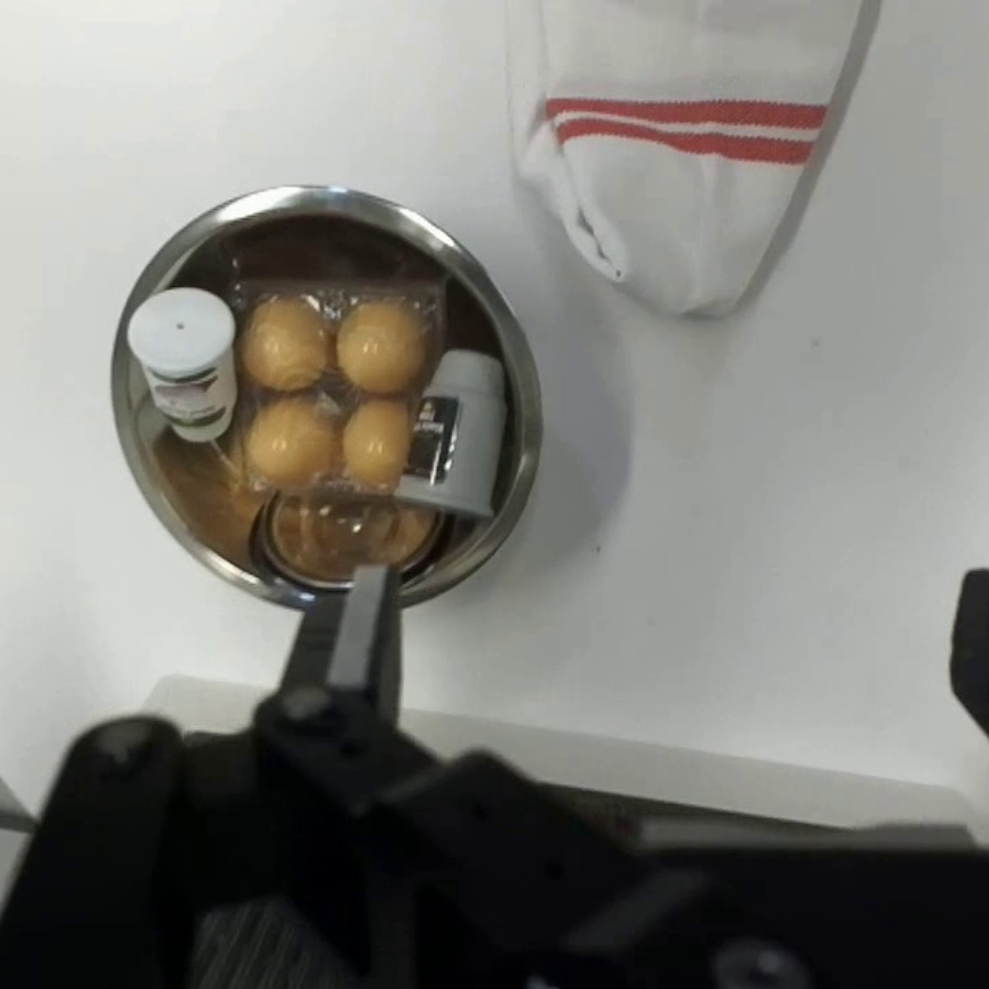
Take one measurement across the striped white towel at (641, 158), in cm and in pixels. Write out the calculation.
Physical size ≈ 13.2 cm
Endpoints: (514, 158), (819, 158)
Apparent size = 819 − 514 = 305 px
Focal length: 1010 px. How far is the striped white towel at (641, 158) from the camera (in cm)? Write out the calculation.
Depth = focal length × physical size / apparent size = 1010 × 13.2 / 305 = 43.7 cm
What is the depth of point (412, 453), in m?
0.470
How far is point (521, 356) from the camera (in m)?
0.453
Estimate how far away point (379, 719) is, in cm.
11.5
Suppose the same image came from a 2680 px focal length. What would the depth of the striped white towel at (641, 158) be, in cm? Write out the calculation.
Depth = focal length × physical size / apparent size = 2680 × 13.2 / 305 = 116.0 cm
